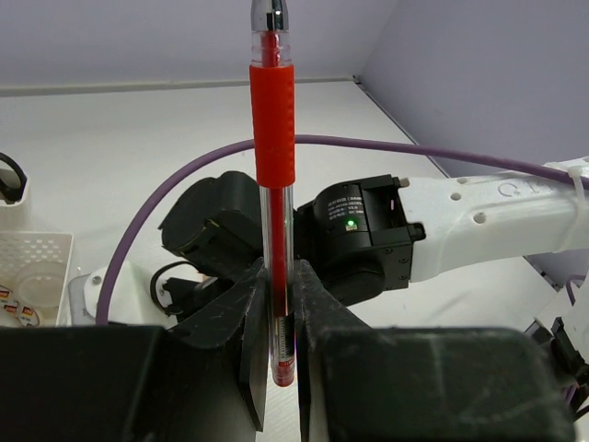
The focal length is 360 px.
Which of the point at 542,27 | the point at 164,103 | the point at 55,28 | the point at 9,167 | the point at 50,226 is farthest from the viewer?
the point at 542,27

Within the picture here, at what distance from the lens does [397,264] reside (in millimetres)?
237

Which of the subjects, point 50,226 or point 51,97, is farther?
point 51,97

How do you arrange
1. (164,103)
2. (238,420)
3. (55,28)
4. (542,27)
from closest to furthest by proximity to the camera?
(238,420)
(55,28)
(164,103)
(542,27)

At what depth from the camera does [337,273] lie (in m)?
0.24

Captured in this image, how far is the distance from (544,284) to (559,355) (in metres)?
0.27

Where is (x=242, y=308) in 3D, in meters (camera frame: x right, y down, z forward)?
(-0.014, 0.021, 0.091)

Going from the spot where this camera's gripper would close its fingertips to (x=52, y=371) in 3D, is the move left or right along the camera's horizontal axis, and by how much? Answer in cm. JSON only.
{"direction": "left", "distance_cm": 1.6}

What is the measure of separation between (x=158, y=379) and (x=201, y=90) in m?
0.73

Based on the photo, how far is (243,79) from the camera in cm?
79.0

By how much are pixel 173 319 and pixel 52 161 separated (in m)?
0.34

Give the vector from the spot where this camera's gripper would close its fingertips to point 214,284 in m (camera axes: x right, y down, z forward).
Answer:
(-0.053, 0.025, 0.106)

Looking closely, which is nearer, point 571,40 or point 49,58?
point 49,58

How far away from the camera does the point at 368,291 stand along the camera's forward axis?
0.24 m

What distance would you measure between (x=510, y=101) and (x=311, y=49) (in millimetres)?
450

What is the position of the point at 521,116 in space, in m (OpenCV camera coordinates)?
(0.466, -0.228, 0.740)

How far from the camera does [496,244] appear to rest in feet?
0.79

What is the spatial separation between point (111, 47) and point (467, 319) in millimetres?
736

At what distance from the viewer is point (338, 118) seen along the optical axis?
2.679 feet

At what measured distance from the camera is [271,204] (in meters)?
0.10

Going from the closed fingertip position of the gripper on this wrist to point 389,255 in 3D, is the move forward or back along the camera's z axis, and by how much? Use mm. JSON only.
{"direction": "forward", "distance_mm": 82}

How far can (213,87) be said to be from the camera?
2.406 feet

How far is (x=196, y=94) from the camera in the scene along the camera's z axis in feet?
2.24

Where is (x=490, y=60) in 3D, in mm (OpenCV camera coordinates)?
(412, -352, 757)

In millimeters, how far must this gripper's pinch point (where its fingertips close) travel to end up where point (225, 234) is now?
81

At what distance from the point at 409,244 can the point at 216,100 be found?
57.8cm

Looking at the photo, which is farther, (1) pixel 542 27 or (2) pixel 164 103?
(1) pixel 542 27
